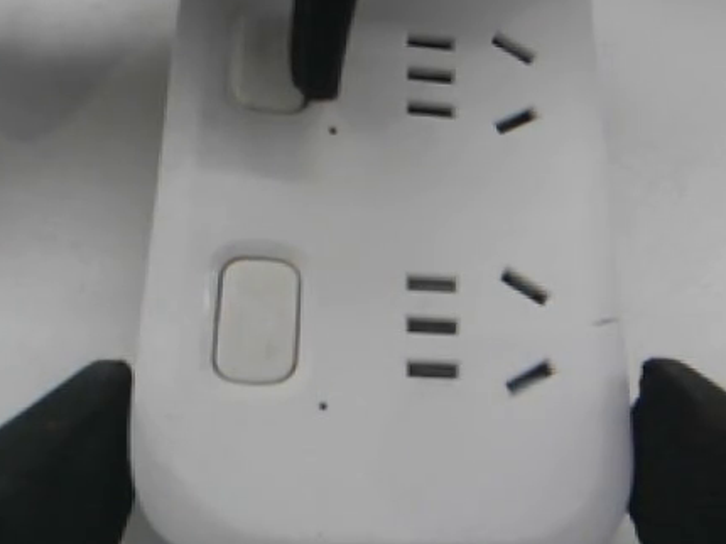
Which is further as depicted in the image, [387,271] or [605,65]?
[605,65]

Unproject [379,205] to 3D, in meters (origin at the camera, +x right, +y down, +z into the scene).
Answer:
(0.002, -0.010, 0.125)

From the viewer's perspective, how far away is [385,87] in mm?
132

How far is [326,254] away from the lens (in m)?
0.12

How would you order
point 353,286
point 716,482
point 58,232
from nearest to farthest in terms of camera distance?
point 716,482, point 353,286, point 58,232

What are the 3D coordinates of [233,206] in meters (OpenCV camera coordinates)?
(-0.019, -0.010, 0.123)

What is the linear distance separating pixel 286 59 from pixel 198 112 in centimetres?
1.6

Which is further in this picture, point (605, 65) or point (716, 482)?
point (605, 65)

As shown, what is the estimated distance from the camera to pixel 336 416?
0.12 meters

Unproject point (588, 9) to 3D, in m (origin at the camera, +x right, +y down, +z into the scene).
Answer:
(0.039, -0.046, 0.143)

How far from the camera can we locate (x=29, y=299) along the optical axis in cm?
14.1

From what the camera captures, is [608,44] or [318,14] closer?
[318,14]

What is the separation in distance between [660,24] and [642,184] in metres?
0.04

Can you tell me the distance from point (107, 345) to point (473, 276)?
6.2 cm

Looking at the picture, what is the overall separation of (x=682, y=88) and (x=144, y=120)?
110 millimetres

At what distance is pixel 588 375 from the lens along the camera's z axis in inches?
4.77

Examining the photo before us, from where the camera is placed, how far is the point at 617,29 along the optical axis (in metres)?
0.17

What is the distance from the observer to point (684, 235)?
162 mm

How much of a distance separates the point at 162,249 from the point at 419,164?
4.1cm

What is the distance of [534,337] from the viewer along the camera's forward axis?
12.2 centimetres

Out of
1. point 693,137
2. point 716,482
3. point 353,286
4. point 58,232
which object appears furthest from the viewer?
point 693,137

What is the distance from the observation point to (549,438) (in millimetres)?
116

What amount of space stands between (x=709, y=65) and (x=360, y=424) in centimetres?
11.6
